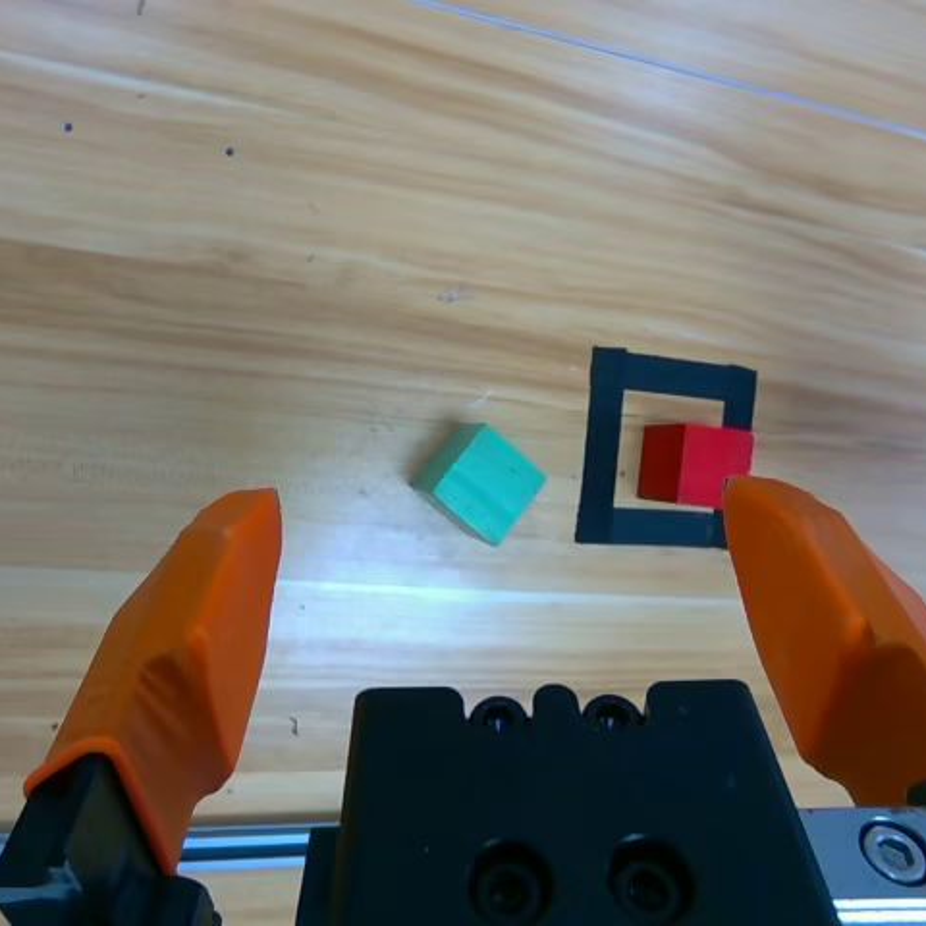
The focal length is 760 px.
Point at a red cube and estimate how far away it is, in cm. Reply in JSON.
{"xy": [687, 462], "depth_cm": 37.0}
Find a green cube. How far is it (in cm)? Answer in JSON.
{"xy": [483, 483], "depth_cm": 34.0}
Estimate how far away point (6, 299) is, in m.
0.320
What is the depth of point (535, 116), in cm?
38.4
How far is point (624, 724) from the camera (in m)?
0.078
